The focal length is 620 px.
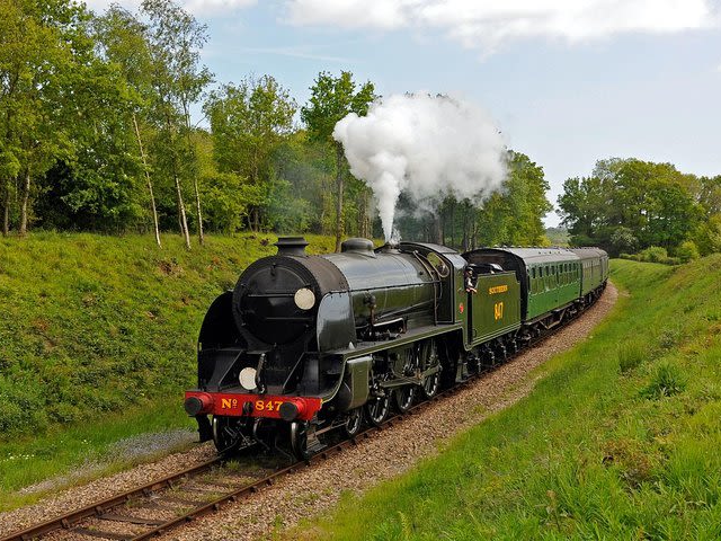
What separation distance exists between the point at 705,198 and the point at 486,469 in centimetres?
8357

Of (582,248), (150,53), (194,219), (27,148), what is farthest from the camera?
(582,248)

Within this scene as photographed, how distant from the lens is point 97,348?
1451 centimetres

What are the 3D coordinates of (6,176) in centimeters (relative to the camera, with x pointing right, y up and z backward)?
(-1024, 272, -1780)

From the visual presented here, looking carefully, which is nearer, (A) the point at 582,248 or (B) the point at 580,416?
(B) the point at 580,416

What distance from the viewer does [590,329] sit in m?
22.6

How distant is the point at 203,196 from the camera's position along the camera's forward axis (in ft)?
86.3

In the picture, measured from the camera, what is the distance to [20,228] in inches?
703

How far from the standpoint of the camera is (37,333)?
550 inches

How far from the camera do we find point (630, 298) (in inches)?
1373

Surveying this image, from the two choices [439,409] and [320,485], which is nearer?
[320,485]

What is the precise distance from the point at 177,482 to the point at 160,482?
0.30m

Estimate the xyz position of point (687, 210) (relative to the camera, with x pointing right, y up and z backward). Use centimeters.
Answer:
(3698, 682, -7002)

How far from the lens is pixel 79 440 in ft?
34.6

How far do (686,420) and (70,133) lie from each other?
17805 millimetres

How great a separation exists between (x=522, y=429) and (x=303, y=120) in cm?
1784

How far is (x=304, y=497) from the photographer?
7.63m

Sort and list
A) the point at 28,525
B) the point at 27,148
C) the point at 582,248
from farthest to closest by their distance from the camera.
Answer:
the point at 582,248 > the point at 27,148 > the point at 28,525

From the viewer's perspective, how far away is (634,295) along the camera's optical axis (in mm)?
35494

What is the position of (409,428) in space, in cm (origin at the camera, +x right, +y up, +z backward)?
(84, -270, -1054)

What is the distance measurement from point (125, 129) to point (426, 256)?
13.5m

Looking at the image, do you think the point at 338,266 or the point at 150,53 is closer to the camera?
the point at 338,266

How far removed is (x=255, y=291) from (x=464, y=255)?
10265 mm
